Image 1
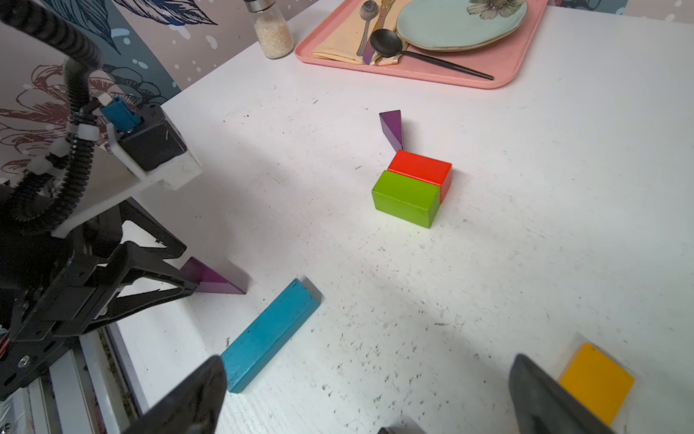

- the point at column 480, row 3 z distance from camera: 0.453 metres
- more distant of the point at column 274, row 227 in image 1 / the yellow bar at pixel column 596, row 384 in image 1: the point at column 274, row 227 in image 1
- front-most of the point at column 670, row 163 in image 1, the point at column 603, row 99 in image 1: the point at column 670, row 163 in image 1
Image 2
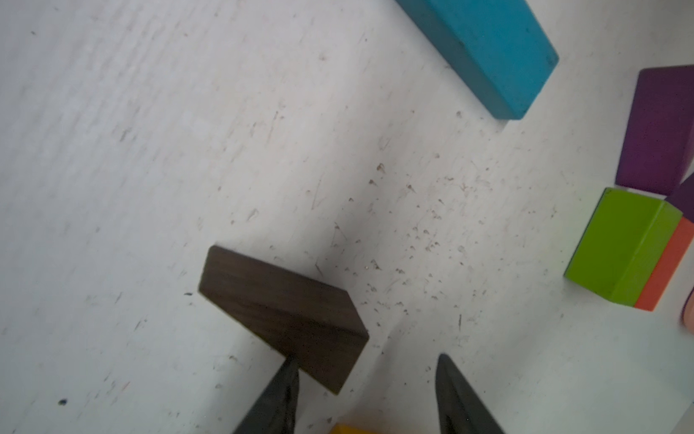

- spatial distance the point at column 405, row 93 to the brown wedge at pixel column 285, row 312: 0.088 metres
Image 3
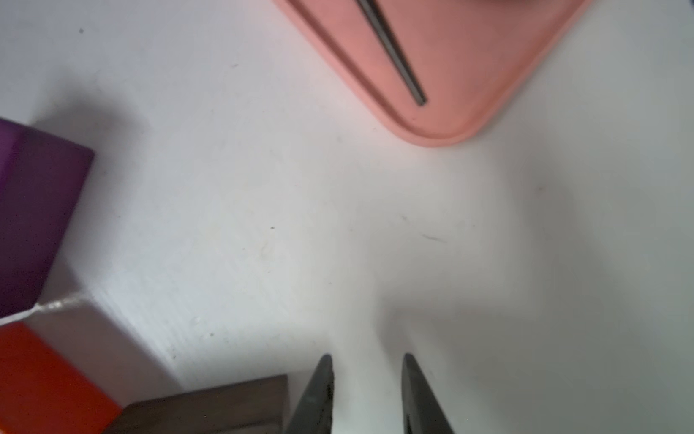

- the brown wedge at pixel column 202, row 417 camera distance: 0.107 metres
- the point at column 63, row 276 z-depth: 0.116 metres
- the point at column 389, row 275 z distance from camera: 0.134 metres
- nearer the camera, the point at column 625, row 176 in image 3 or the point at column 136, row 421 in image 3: the point at column 136, row 421 in image 3
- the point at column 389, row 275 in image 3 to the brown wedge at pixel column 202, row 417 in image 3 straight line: 0.087 metres
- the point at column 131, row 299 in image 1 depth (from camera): 0.242 metres
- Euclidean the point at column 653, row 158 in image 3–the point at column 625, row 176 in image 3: 0.026 metres
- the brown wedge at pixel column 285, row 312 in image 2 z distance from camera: 0.092 metres
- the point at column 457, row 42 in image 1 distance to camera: 0.408 metres
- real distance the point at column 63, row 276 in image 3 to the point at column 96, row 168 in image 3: 0.040 metres
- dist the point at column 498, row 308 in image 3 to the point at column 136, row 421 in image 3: 0.157 metres
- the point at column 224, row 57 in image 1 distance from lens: 0.665 metres
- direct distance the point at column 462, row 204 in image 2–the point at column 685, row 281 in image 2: 0.295 metres
